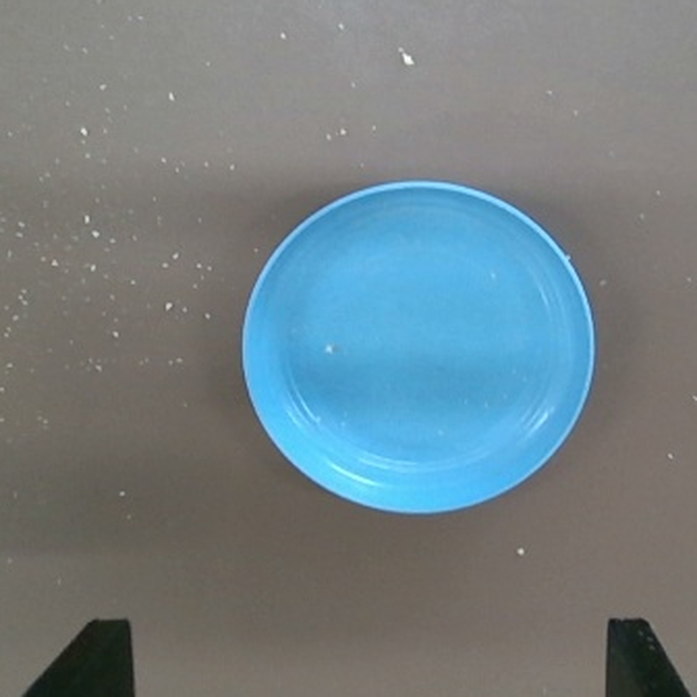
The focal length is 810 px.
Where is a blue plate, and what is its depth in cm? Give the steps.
Position in the image: (420, 332)
Edges: (243, 347), (592, 347)
Apparent span = 592 - 243 = 349 px
Physical span ~ 19.7 cm
Distance from the camera = focal length * physical span / apparent span = 810 * 19.7 / 349 = 45.7 cm
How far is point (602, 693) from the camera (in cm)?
56.5
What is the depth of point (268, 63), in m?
0.427
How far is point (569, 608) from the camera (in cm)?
54.2
